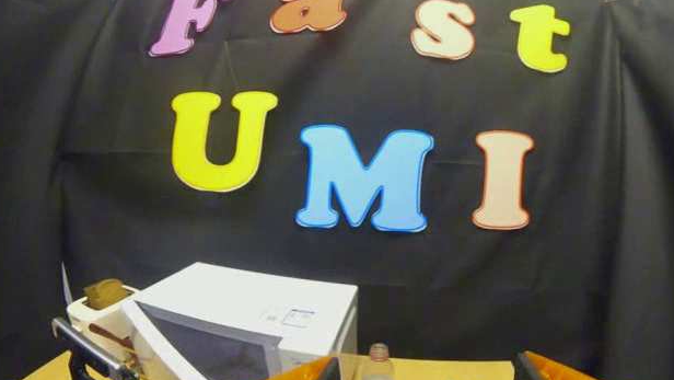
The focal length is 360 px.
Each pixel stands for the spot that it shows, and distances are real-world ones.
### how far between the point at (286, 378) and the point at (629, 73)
115.5 cm

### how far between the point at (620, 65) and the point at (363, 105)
81.7 cm

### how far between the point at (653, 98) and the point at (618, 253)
49.0 cm

